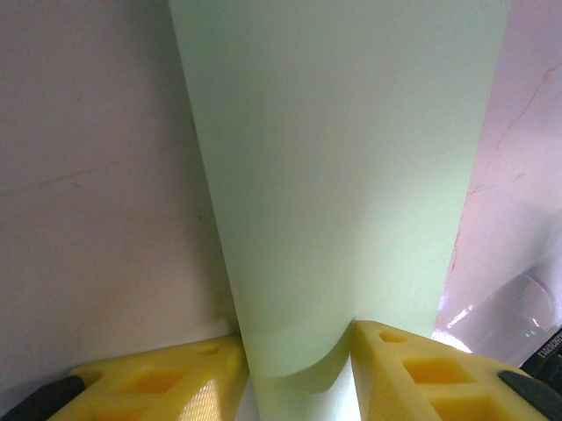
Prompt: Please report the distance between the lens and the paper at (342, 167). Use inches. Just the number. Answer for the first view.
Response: 2.9

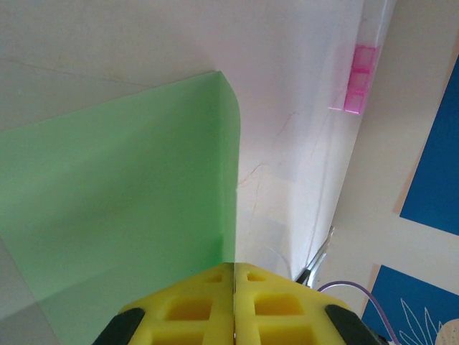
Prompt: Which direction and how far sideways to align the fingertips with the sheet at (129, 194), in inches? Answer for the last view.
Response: left by 1.6

